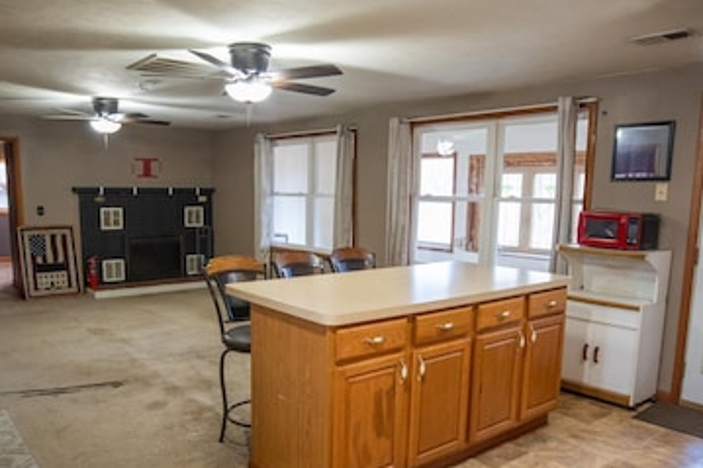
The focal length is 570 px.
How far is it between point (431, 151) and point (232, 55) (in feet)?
9.11

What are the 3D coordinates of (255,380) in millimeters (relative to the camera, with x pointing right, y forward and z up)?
(-471, 2720, -719)

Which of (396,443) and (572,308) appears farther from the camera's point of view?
(572,308)

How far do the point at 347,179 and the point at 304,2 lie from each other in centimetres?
361

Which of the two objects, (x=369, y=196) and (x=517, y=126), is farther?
(x=369, y=196)

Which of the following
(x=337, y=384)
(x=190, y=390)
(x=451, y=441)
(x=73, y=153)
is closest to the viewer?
(x=337, y=384)

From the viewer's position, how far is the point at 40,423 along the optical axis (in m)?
3.32

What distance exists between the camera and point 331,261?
438cm

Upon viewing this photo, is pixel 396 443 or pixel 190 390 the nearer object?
pixel 396 443

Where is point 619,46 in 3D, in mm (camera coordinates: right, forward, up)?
(1529, 3518, 1065)

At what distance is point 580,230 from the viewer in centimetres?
421

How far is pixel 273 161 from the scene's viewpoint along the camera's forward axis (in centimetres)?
772

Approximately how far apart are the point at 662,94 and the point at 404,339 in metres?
2.80

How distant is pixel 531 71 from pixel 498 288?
194 cm

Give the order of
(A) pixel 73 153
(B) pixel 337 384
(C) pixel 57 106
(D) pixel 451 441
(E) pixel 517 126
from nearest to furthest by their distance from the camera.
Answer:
(B) pixel 337 384
(D) pixel 451 441
(E) pixel 517 126
(C) pixel 57 106
(A) pixel 73 153

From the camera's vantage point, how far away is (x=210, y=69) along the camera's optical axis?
3254 mm

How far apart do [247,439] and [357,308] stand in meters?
1.35

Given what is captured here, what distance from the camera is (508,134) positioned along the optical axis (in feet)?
16.7

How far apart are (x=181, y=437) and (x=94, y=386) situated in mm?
1164

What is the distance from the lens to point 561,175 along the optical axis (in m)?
4.53

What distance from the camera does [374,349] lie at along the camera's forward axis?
247cm

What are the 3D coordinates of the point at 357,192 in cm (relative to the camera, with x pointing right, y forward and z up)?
(5, 629, 43)

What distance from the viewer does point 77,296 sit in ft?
24.1
